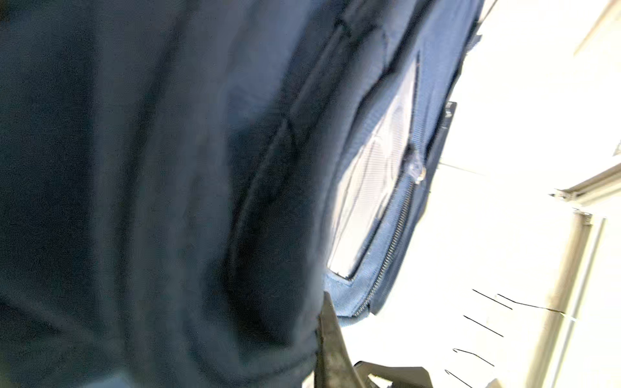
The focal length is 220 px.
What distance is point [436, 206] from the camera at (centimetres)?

approximately 77.5 cm

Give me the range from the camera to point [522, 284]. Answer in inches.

approximately 24.5 in

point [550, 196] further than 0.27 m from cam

yes

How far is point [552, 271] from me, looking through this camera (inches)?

approximately 23.8 in

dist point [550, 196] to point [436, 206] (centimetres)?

approximately 30.0 cm

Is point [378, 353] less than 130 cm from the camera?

yes

